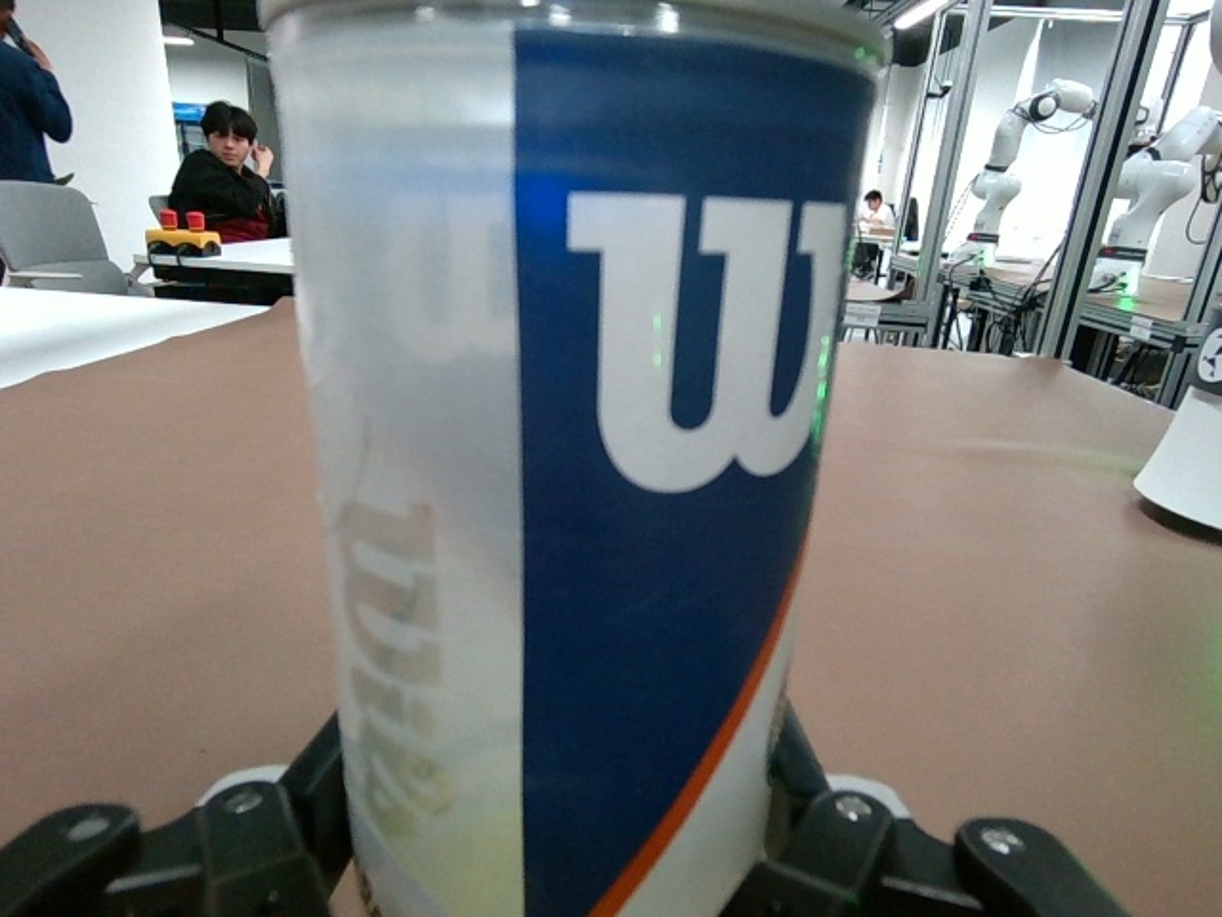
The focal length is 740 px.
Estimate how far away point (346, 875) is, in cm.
21.4
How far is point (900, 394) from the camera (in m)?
0.824
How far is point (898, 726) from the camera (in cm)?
29.7
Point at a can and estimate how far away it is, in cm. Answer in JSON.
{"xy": [573, 461], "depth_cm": 7.3}
